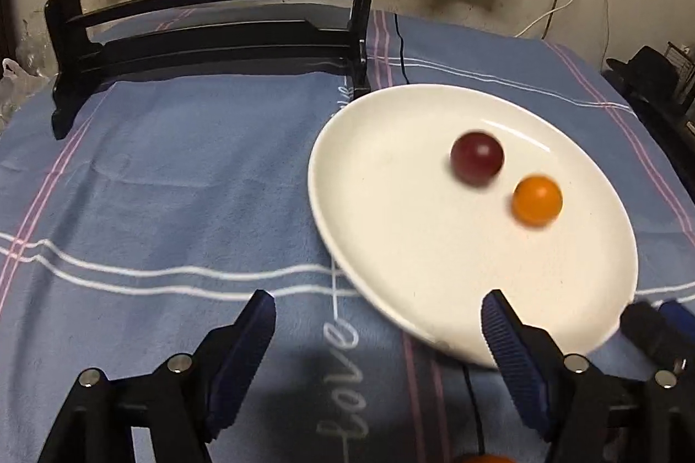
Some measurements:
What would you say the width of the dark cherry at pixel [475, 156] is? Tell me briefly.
Something like 1.7 inches.

